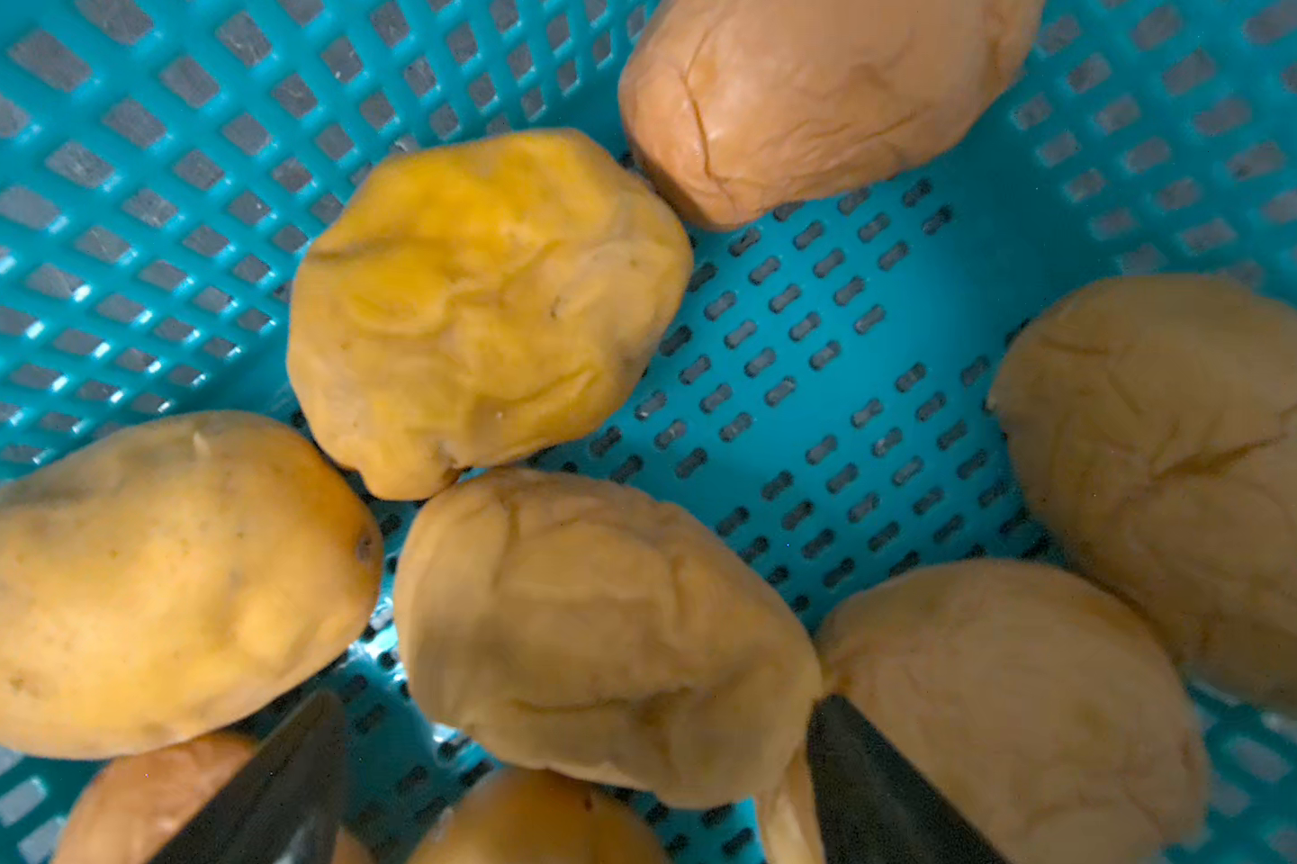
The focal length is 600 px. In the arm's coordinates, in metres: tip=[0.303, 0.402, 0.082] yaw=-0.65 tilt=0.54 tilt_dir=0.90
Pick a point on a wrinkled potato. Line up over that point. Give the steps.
Wrinkled potato: at (153, 582)
Going straight down, the gripper lands at: (590, 700)
Gap right in the image ≈ -0.077 m
Gap up in the image ≈ 0.017 m
Image right, in the arm's axes = (cos(yaw), sin(yaw)) = (cos(-0.65), sin(-0.65)) = (0.796, -0.605)
Image up, in the arm's axes = (-sin(yaw), cos(yaw)) = (0.605, 0.796)
Move = gap right · image right + gap up · image up = -0.077 · (0.796, -0.605) + 0.017 · (0.605, 0.796) = (-0.051, 0.060) m
New position = tip + move = (0.303, 0.402) + (-0.051, 0.060) = (0.252, 0.462) m
Length of the move = √((-0.051)² + 0.060²) = 0.079 m
Lined up to begin with (within 0.02 m)? 0.079 ≥ 0.02, so no
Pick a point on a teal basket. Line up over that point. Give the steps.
Teal basket: at (99, 53)
Going straight down, the gripper lands at: (590, 700)
Gap right in the image ≈ -0.069 m
Gap up in the image ≈ 0.091 m
Image right, in the arm's axes = (cos(yaw), sin(yaw)) = (cos(-0.65), sin(-0.65)) = (0.796, -0.605)
Image up, in the arm's axes = (-sin(yaw), cos(yaw)) = (0.605, 0.796)
Move = gap right · image right + gap up · image up = -0.069 · (0.796, -0.605) + 0.091 · (0.605, 0.796) = (0.000, 0.114) m
New position = tip + move = (0.303, 0.402) + (0.000, 0.114) = (0.303, 0.516) m
Length of the move = √(0.000² + 0.114²) = 0.114 m
Lined up to begin with (within 0.02 m)? 0.114 ≥ 0.02, so no
